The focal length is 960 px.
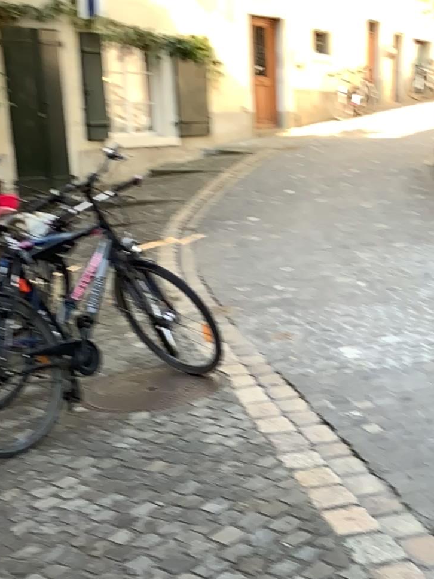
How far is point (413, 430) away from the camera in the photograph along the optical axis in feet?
12.9

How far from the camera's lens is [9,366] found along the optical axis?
416 centimetres

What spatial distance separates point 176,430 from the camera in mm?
4164

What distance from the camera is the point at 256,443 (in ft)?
12.8

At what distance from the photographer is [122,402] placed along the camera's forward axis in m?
4.59

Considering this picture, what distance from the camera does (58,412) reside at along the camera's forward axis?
4.47 metres
